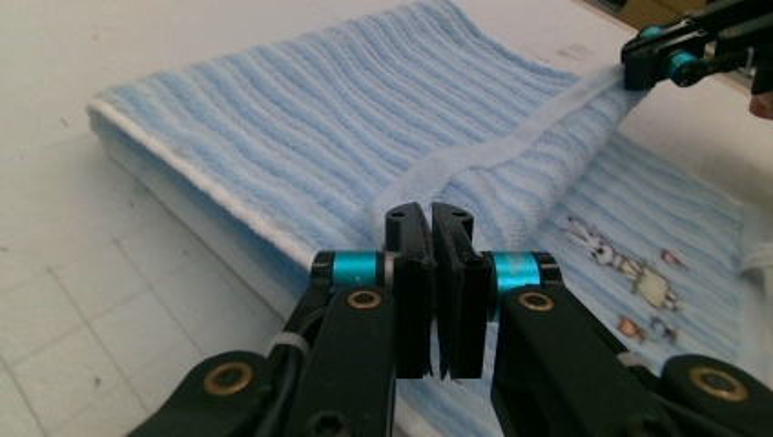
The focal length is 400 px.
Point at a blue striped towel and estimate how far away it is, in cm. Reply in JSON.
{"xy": [369, 115], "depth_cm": 21.2}
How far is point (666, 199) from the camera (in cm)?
24.7
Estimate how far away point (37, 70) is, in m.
0.186
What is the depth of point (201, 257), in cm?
14.6
